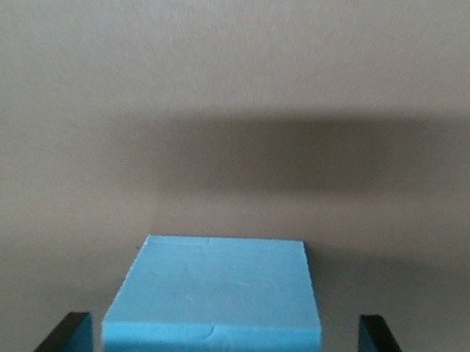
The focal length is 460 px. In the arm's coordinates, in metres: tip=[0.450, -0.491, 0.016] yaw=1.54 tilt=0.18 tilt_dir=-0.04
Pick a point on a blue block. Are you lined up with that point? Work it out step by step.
Blue block: pixel (213, 334)
Where the gripper would land: (227, 324)
Offset right in the picture ≈ 0.000 m
Offset up in the picture ≈ 0.024 m (as if seen from straight overhead; perspective puts the point's pixel below the landing spot)
Picture right, in the arm's axes = (cos(yaw), sin(yaw)) = (cos(1.54), sin(1.54)) = (0.031, 1.000)
Picture up, in the arm's axes = (-sin(yaw), cos(yaw)) = (-1.000, 0.031)
Move = offset right × picture right + offset up × picture up = 0.000 × (0.031, 1.000) + 0.024 × (-1.000, 0.031) = (-0.024, 0.001) m
Target = tip + move = (0.450, -0.491) + (-0.024, 0.001) = (0.426, -0.490) m
Distance to move = √((-0.024)² + 0.001²) = 0.024 m
Lined up (within 0.02 m)? 0.024 ≥ 0.02, so no
